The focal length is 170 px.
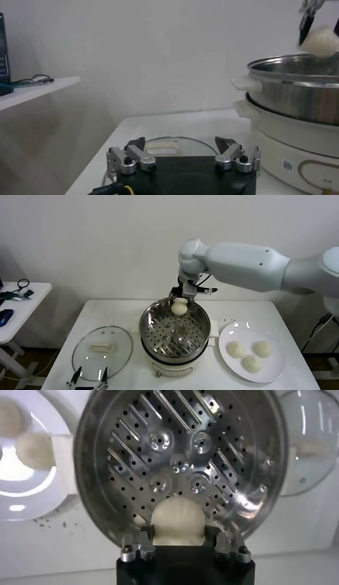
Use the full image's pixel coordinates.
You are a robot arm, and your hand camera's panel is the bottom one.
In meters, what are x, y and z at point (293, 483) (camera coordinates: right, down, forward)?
(0.346, -0.015, 0.489)

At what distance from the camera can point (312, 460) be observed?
48.0cm

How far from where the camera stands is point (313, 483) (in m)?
0.502

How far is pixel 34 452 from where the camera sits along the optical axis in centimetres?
38.4

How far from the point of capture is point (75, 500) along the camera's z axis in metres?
0.433

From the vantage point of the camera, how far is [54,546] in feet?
1.517

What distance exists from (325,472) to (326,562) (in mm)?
287

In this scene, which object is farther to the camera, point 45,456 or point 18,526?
point 18,526

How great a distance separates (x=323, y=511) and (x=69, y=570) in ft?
2.593

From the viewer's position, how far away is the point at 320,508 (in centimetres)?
53.6

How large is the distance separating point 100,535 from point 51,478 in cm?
18.9

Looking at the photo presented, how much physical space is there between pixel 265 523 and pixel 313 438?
0.266m

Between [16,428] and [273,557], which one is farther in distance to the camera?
[273,557]

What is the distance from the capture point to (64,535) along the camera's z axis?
0.458 m

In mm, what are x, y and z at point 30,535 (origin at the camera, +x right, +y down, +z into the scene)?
(-366, 124, 446)

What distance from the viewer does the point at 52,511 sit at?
43.4 cm

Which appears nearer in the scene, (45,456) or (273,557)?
(45,456)
